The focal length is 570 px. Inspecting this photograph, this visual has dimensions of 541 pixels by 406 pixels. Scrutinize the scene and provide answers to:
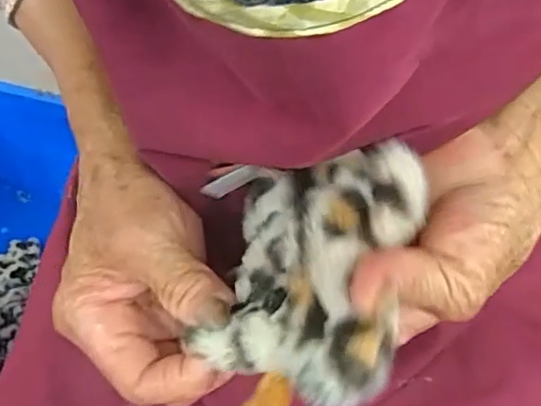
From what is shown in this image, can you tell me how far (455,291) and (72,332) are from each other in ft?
0.51

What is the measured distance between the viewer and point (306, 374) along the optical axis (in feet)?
0.65

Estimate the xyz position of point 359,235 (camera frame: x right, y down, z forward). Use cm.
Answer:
(3.4, 1.2, 21.4)

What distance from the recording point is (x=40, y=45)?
332 mm

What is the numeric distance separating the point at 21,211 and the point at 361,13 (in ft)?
3.71

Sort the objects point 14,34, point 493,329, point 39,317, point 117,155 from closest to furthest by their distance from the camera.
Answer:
1. point 117,155
2. point 493,329
3. point 39,317
4. point 14,34

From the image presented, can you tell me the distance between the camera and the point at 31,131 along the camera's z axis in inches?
43.13

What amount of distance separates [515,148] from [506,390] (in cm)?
15.2

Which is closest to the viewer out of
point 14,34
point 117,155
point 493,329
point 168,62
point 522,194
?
point 168,62

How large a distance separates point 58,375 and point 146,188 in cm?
14.5

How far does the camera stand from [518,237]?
22.3cm

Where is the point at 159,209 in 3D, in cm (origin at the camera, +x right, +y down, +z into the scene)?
(-4.7, 0.3, 24.7)

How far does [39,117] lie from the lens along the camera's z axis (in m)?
1.10

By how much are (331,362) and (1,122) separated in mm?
1029

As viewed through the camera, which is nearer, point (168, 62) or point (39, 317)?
point (168, 62)

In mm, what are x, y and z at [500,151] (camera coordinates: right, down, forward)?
(96, -21, 229)

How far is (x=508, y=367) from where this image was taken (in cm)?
31.5

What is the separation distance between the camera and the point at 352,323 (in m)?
0.20

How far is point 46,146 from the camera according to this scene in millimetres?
1111

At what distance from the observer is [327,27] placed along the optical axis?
139 millimetres

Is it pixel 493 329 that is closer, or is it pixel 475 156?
pixel 475 156

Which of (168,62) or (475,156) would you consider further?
(475,156)

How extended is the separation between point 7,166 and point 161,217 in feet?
3.15
